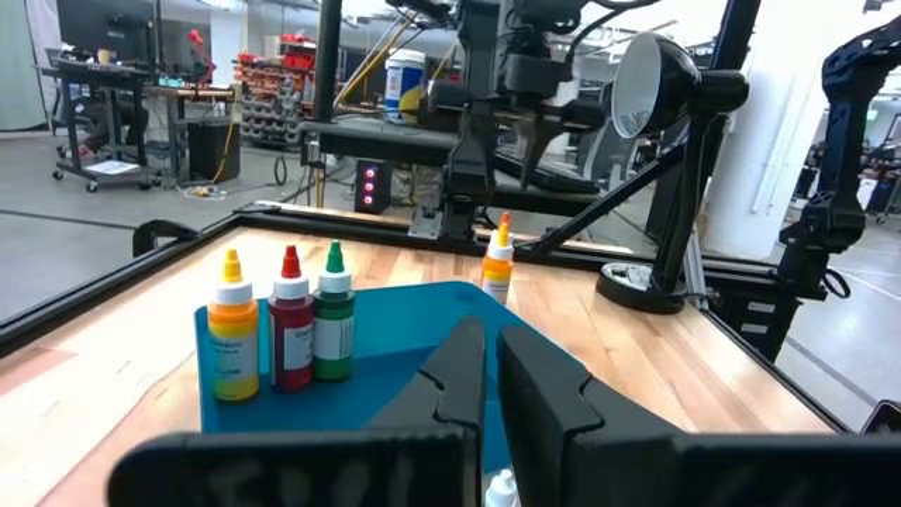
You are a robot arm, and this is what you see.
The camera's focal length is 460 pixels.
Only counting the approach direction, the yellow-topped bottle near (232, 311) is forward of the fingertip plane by 21.0 cm.
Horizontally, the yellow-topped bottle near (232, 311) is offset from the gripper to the left.
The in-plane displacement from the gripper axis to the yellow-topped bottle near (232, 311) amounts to 17.8 cm to the left and 9.9 cm down.
